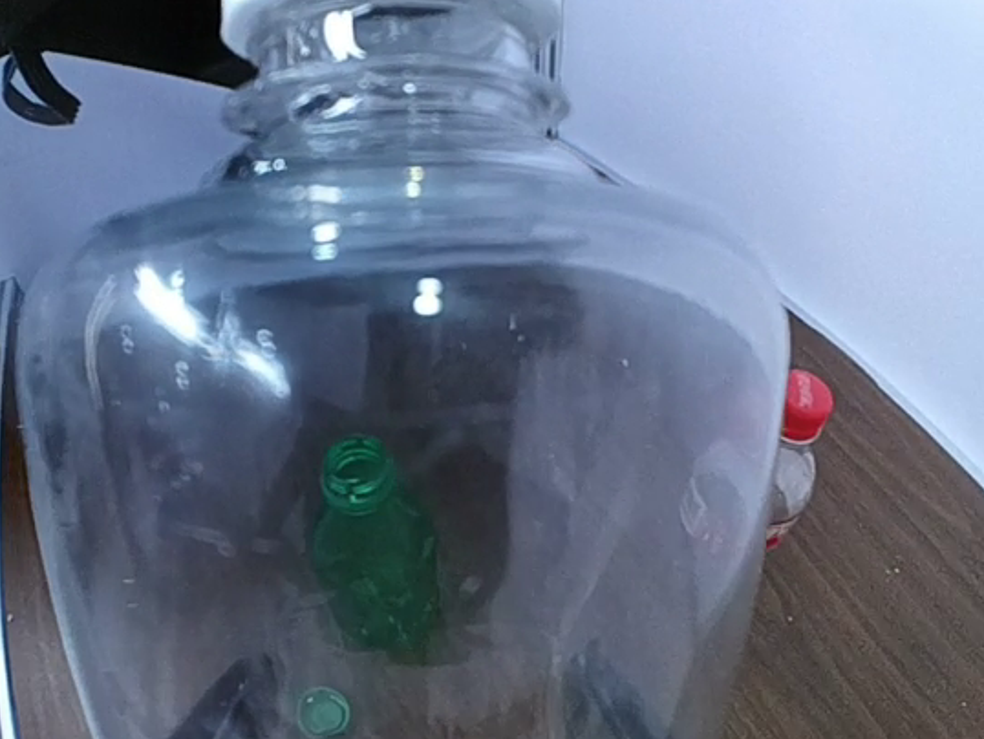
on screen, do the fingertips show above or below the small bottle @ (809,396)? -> In the image, the fingertips are below the small bottle @ (809,396).
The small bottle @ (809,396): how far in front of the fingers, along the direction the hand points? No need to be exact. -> Roughly 15 centimetres ahead of the tips.
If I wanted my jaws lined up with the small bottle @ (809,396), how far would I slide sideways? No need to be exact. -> My estimate is 17 centimetres to the right.
